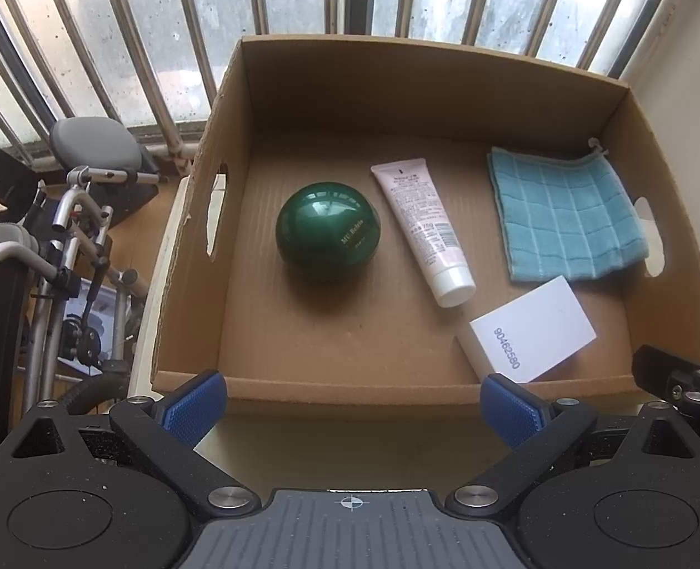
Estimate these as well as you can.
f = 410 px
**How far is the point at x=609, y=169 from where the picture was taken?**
Close to 33.2 centimetres.

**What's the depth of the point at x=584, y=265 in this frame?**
Maybe 33.6 centimetres.

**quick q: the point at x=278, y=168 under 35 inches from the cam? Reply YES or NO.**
YES

